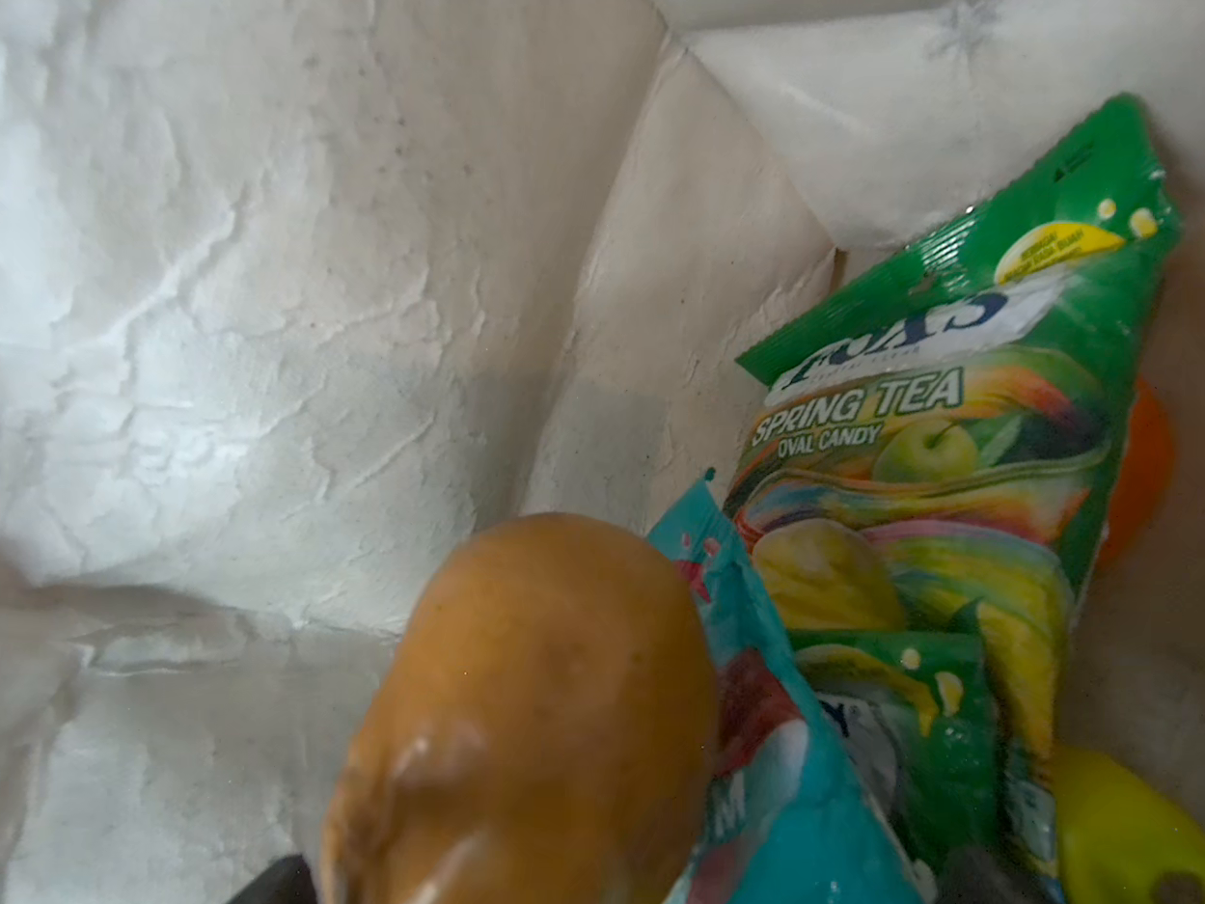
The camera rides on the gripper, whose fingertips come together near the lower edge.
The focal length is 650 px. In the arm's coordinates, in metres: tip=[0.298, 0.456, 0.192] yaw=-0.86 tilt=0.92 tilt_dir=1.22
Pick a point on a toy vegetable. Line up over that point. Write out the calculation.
Toy vegetable: at (523, 785)
Where the gripper would land: (623, 883)
Offset right in the picture ≈ -0.007 m
Offset up in the picture ≈ 0.013 m
Picture right, in the arm's axes = (cos(yaw), sin(yaw)) = (cos(-0.86), sin(-0.86)) = (0.652, -0.758)
Picture up, in the arm's axes = (-sin(yaw), cos(yaw)) = (0.758, 0.652)
Move = offset right × picture right + offset up × picture up = -0.007 × (0.652, -0.758) + 0.013 × (0.758, 0.652) = (0.005, 0.014) m
New position = tip + move = (0.298, 0.456) + (0.005, 0.014) = (0.303, 0.470) m
Length of the move = √(0.005² + 0.014²) = 0.015 m
Already lined up (within 0.02 m)? 0.015 < 0.02, so yes
